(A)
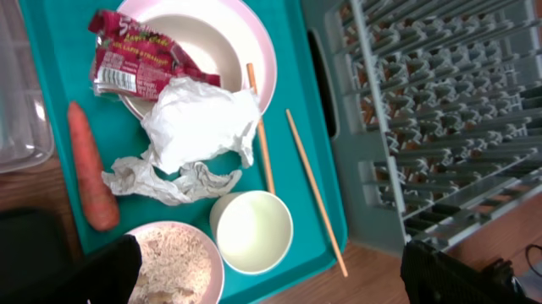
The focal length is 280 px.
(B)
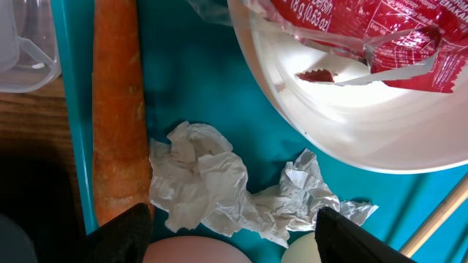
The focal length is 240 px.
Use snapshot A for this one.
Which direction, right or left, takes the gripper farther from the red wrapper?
right
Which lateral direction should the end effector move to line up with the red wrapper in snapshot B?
right
